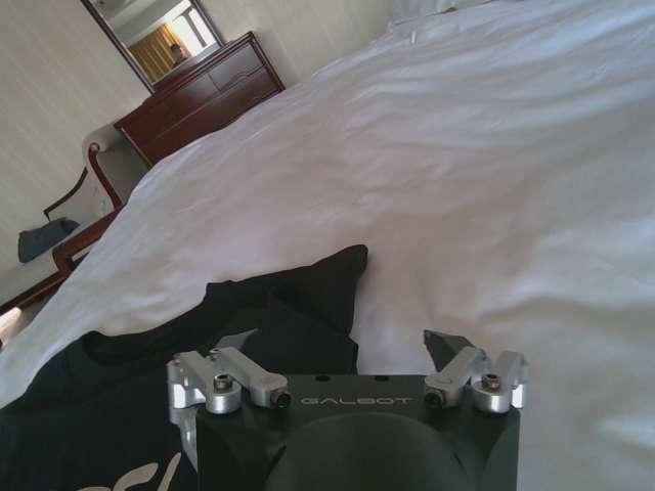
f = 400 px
Depth reading at the surface at <586, 474>? Round it. Reply in plain English. About 15 cm from the camera.
Tell me how far it is between the surface at <426, 77> and the surface at <44, 374>. Round it. Reply in plain English. Around 63 cm.
Estimate the distance between the camera and the surface at <578, 268>. Round it. Reply in plain English. The depth is 22 cm.
I want the one farther from the camera, the surface at <18, 86> or the surface at <269, 392>. Reply in plain English. I think the surface at <18, 86>.
